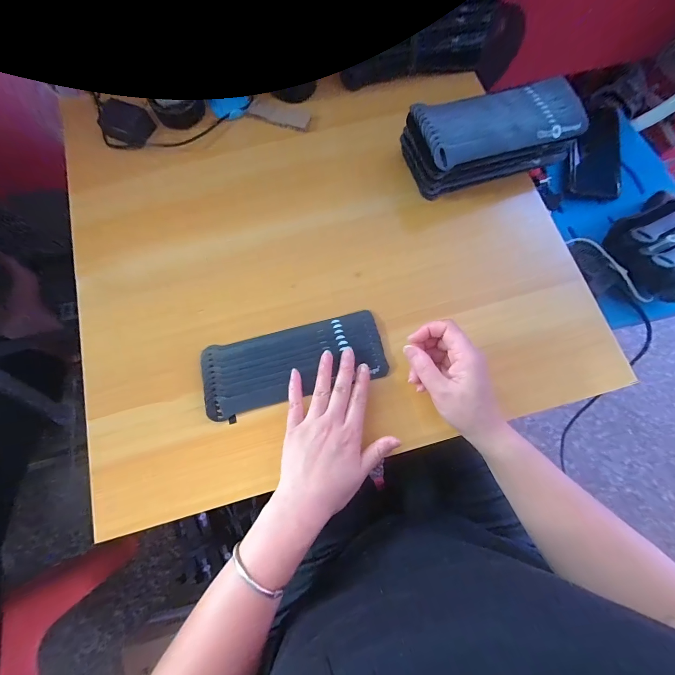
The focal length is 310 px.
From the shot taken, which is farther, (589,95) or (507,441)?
(589,95)

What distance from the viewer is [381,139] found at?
46.7 centimetres

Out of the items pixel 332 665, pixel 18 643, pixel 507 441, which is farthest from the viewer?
pixel 18 643

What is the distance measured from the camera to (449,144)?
364 millimetres

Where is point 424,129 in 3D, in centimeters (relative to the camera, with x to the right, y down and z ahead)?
(10.1, -24.2, 36.5)

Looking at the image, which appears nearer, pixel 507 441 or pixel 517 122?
pixel 507 441

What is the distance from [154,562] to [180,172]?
2.727ft

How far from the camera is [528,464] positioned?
0.289m

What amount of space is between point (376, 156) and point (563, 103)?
0.247 meters

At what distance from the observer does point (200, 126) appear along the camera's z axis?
1.571ft

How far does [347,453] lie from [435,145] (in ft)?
1.150

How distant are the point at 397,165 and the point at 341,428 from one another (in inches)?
15.33

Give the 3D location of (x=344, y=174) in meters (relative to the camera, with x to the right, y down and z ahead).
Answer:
(0.011, -0.247, 0.476)

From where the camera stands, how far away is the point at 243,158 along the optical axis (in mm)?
462

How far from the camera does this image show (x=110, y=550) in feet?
2.161

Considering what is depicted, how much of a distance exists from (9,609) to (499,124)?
3.199ft

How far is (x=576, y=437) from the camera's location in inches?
32.99

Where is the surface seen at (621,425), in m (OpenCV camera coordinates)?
(0.759, 0.235, 0.838)

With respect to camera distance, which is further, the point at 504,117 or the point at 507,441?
the point at 504,117

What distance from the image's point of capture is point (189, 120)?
0.482m

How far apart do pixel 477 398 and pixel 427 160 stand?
28.2 cm

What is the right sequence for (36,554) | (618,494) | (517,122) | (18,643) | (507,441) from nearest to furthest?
(507,441)
(517,122)
(18,643)
(36,554)
(618,494)

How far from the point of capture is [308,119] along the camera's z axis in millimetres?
477
